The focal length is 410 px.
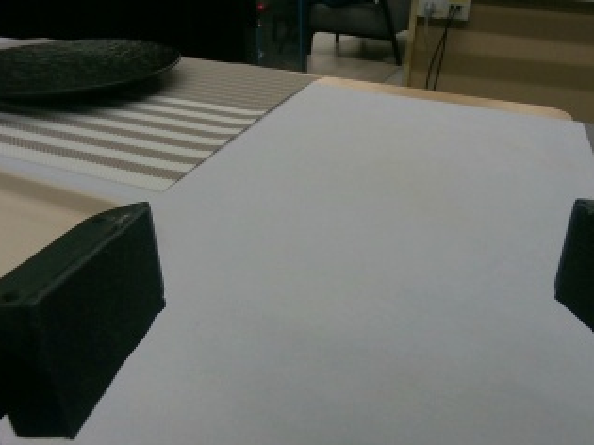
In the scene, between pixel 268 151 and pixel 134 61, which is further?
pixel 134 61

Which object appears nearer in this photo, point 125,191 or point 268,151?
point 125,191

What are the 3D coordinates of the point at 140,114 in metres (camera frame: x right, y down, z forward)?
(-0.136, -0.095, 0.371)

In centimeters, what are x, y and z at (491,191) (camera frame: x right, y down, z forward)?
(12.6, -2.0, 25.7)

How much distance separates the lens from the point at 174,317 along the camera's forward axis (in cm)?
18.2

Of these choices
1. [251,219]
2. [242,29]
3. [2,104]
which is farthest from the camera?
[242,29]

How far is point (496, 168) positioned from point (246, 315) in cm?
20.8

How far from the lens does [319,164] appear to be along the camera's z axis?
29.2 centimetres

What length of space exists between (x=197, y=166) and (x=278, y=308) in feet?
0.478

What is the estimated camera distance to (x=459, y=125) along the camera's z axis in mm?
346

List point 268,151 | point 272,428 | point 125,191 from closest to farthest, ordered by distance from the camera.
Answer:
point 272,428 < point 125,191 < point 268,151

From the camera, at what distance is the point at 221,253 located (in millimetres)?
217

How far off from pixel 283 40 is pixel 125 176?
2.151 m

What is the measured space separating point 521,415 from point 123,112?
373 millimetres

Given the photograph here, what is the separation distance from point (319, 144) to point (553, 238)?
17.7 cm

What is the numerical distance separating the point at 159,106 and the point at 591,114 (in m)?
1.526

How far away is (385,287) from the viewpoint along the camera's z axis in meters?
0.191

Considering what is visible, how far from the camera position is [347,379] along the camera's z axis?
0.499 ft

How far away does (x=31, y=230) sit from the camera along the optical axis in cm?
23.5

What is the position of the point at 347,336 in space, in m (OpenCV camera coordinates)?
(0.021, 0.047, 0.169)

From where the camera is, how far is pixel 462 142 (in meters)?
0.317

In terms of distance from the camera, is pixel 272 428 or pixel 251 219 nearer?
pixel 272 428

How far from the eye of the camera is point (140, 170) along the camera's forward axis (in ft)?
0.945
